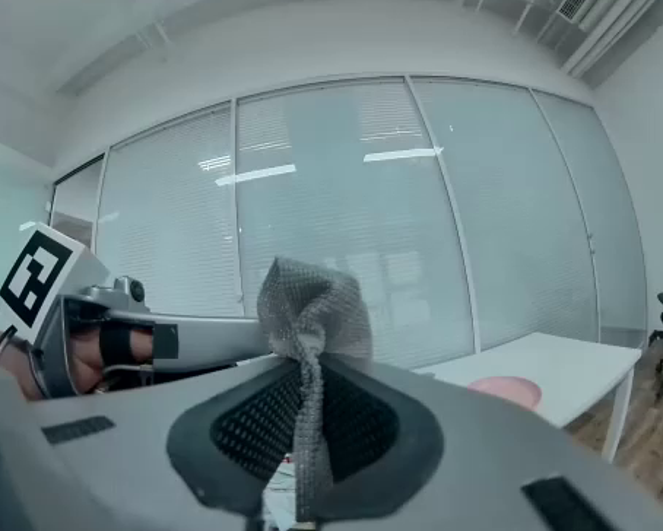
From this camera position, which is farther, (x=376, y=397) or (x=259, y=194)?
(x=259, y=194)

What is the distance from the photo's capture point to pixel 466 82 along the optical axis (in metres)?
1.066

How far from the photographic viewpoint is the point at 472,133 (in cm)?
103.3

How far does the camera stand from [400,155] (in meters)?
1.019

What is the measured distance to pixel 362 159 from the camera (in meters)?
1.015

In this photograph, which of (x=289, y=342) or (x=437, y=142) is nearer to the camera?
(x=289, y=342)

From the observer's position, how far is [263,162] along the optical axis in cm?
100.9

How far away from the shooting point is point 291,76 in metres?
1.040

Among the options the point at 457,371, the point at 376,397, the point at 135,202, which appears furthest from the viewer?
the point at 135,202

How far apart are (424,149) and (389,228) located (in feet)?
1.602

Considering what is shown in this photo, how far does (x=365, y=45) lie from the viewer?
3.493 feet

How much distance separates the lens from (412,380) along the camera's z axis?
80 millimetres

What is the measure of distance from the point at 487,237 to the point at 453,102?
2.766 feet

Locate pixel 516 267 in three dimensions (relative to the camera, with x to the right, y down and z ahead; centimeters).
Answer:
(95.8, 3.2, 97.6)

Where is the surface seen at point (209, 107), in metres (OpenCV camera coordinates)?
(-0.738, -0.958, 1.022)

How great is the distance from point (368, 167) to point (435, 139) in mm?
434

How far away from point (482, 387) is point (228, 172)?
1.406 metres

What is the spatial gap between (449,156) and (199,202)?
1.340 metres

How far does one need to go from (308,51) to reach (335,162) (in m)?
0.908

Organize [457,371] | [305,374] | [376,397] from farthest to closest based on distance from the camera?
[457,371] → [305,374] → [376,397]

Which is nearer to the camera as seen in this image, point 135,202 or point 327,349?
point 327,349

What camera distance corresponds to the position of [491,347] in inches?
36.59

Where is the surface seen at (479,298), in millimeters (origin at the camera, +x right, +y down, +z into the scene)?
(712, 169, 968)
